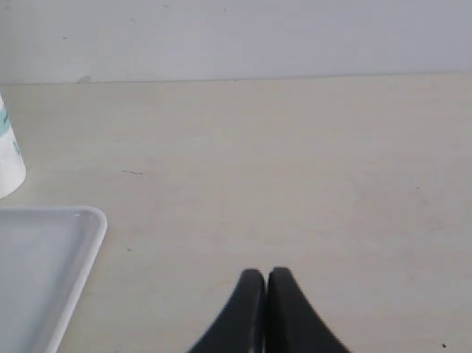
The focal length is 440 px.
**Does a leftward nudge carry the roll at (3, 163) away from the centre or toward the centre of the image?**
Away from the centre

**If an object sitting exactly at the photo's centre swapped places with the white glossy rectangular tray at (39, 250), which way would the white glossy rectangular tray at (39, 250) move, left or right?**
Right

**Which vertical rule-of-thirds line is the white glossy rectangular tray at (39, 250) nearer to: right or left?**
Left

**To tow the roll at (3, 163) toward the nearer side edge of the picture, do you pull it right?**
No

